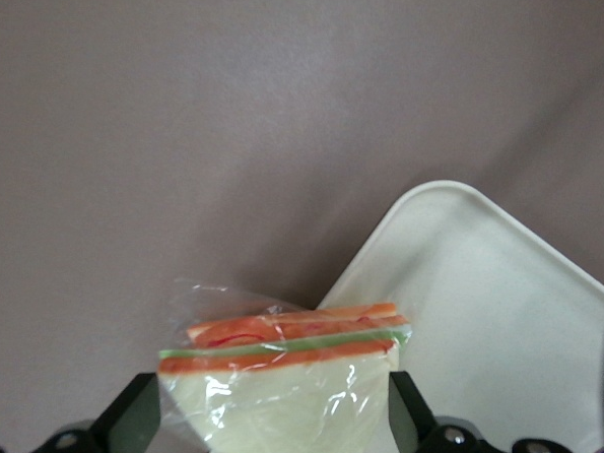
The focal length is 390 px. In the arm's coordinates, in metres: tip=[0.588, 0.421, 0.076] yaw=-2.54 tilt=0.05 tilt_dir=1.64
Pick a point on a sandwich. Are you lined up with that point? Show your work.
Sandwich: at (288, 413)
Spot straight below the gripper: (279, 361)
Error right in the image: about 0.003 m
Error up in the image: about -0.026 m
Image right, in the arm's axes = (cos(yaw), sin(yaw)) = (cos(-2.54), sin(-2.54)) = (-0.824, -0.566)
Image up, in the arm's axes = (-sin(yaw), cos(yaw)) = (0.566, -0.824)
Move = error right * image right + error up * image up = 0.003 * (-0.824, -0.566) + (-0.026) * (0.566, -0.824) = (-0.017, 0.020) m
New position = tip + move = (0.588, 0.421) + (-0.017, 0.020) = (0.571, 0.441) m
Distance to move = sqrt((-0.017)^2 + 0.020^2) = 0.026 m
Lined up (within 0.02 m)? 0.026 >= 0.02, so no
